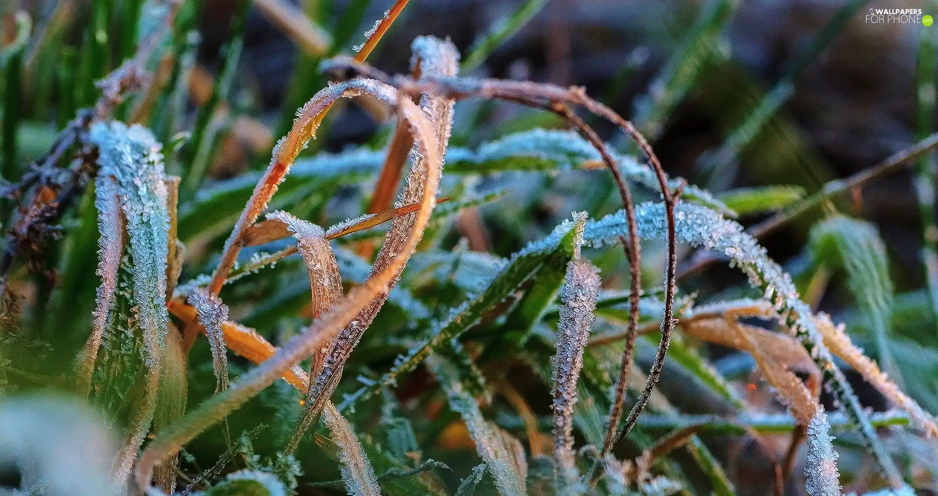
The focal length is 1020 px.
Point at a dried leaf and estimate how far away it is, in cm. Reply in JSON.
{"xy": [323, 321], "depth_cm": 16.9}
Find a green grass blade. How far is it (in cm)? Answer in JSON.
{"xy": [473, 310], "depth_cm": 21.9}
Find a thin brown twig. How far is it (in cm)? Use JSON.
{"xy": [634, 272], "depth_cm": 18.3}
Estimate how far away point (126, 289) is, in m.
0.199
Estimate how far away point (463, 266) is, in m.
0.260
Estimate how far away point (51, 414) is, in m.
0.181
